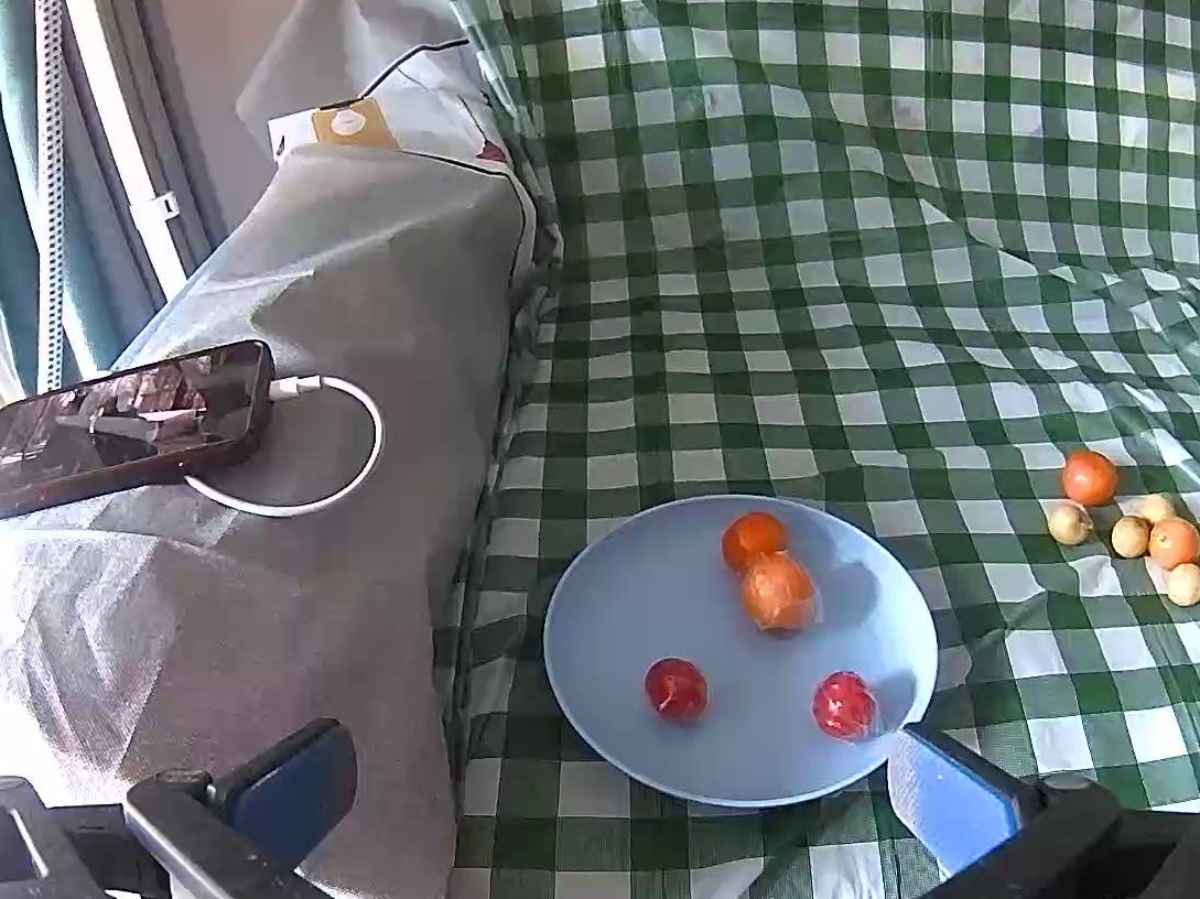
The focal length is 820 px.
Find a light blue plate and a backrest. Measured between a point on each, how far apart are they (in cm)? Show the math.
Light blue plate: at (628, 635), depth: about 41.7 cm
Backrest: at (981, 71), depth: about 61.0 cm
Gap across the image: about 56.9 cm
Depth gap = 61.0 - 41.7 = 19.3 cm
Distance = sqrt(gap across the image^2 + depth gap^2) = sqrt(56.9^2 + 19.3^2) = 60.1 cm
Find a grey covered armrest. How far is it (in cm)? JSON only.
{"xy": [321, 323], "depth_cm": 37.8}
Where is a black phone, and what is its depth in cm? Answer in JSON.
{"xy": [116, 429], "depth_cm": 30.2}
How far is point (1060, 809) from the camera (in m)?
0.087
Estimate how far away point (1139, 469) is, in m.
0.498
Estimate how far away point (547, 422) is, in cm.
56.0
